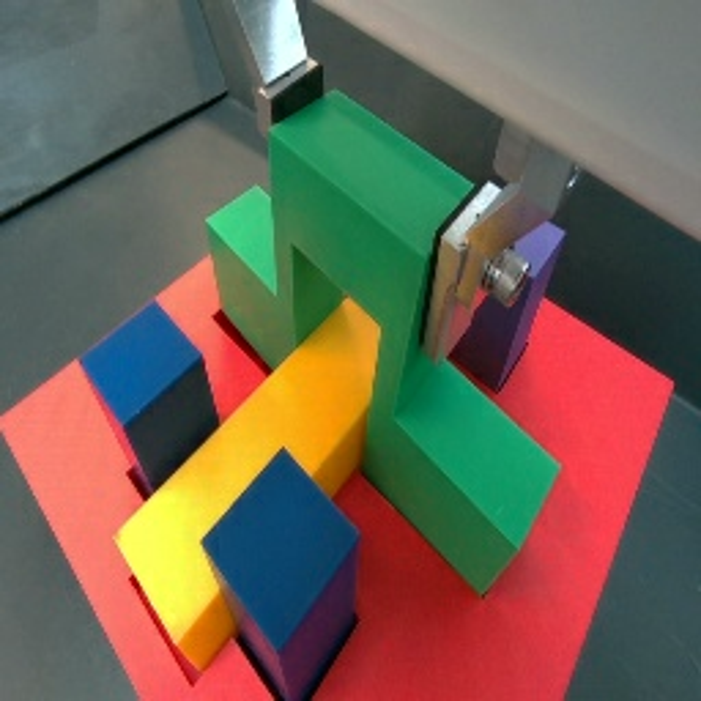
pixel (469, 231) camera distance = 10.1 centimeters.
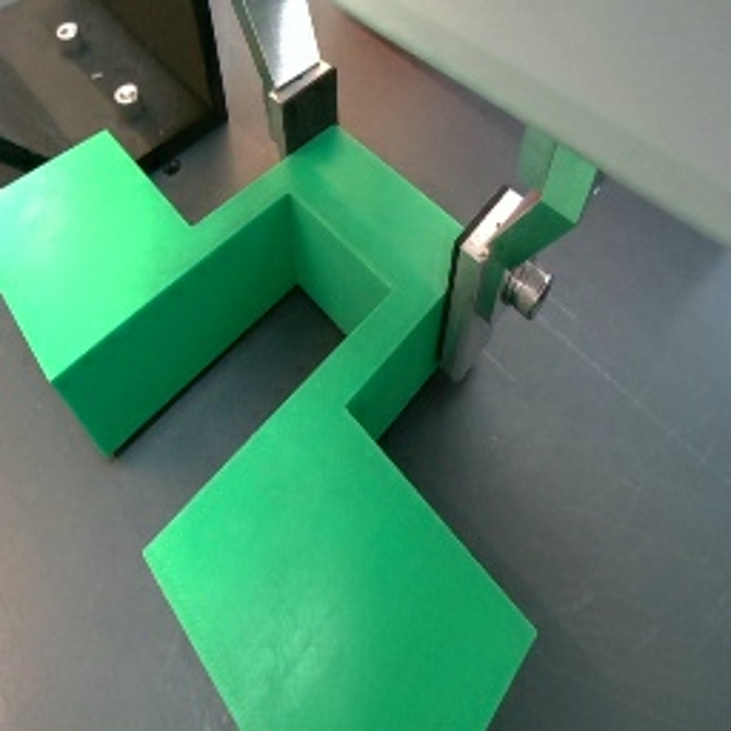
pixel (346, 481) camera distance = 9.9 centimeters.
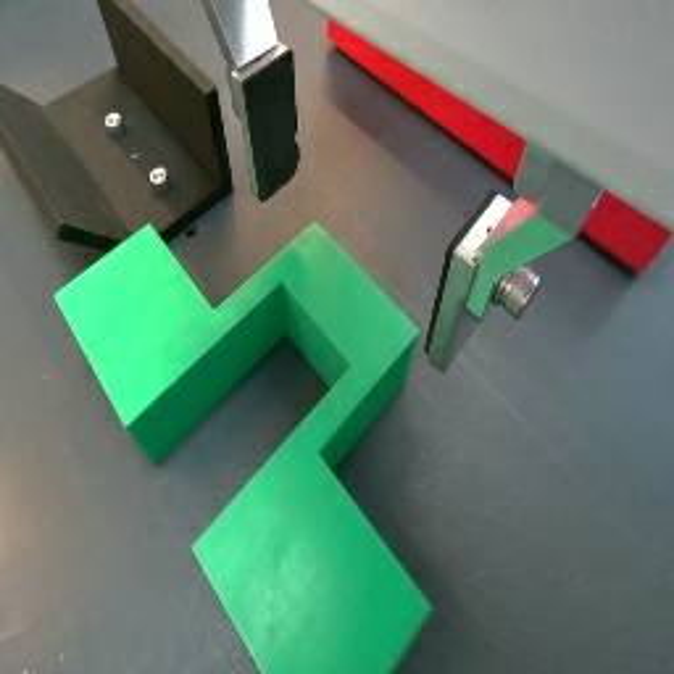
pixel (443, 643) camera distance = 14.3 centimeters.
